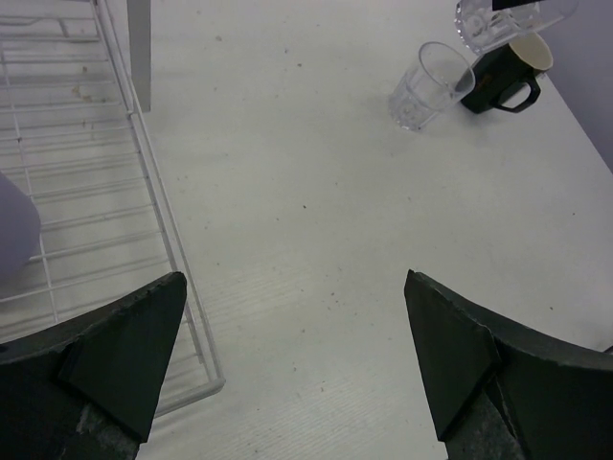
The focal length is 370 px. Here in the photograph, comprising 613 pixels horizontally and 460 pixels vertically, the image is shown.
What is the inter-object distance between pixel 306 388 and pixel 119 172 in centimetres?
27.3

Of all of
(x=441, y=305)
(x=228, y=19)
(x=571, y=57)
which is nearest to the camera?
(x=441, y=305)

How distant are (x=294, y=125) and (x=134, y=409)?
0.40m

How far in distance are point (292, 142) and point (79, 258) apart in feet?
0.83

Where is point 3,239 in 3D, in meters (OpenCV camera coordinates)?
(-0.194, 0.004, 0.231)

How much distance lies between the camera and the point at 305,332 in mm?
362

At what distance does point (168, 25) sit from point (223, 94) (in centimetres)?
11.6

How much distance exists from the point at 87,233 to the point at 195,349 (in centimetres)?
14.2

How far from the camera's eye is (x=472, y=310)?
0.10 metres

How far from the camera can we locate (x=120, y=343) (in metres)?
0.10

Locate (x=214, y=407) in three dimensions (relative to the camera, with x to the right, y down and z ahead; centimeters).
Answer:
(-8.3, 14.6, 31.1)

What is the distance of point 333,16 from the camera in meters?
0.56

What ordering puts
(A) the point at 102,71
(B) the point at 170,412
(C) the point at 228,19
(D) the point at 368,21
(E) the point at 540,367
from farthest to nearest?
(D) the point at 368,21 → (C) the point at 228,19 → (A) the point at 102,71 → (B) the point at 170,412 → (E) the point at 540,367

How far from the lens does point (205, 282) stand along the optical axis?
34.9 centimetres

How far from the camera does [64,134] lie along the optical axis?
35.7 cm

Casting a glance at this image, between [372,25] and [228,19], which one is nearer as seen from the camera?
[228,19]

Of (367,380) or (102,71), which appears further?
(102,71)

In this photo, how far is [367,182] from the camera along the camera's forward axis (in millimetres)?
460

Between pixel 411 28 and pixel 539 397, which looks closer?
pixel 539 397

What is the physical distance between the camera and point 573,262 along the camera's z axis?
0.53 meters

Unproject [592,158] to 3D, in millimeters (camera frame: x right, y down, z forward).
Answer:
(498, -132, 656)

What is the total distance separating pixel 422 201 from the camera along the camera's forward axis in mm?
478

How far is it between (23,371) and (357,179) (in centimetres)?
41.5
